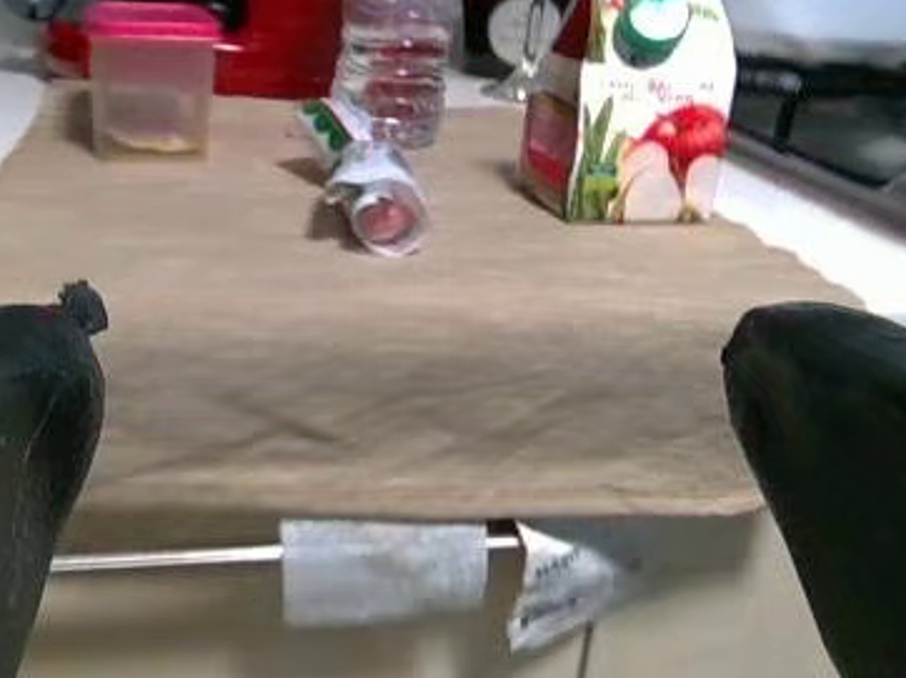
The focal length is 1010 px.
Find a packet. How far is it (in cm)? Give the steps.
Location: (624, 131)
Opposite edges: (539, 73), (729, 101)
Size in pixels = √((729 − 539)² + (101 − 73)²) = 192 px
Actual size ≈ 8.1 cm
Depth = focal length × actual size ÷ size in pixels = 1010 × 8.1 ÷ 192 = 42.6 cm
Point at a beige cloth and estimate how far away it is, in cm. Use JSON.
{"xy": [524, 369], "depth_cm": 32.9}
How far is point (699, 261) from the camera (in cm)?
38.4
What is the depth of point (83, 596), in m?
0.357
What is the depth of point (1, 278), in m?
0.325
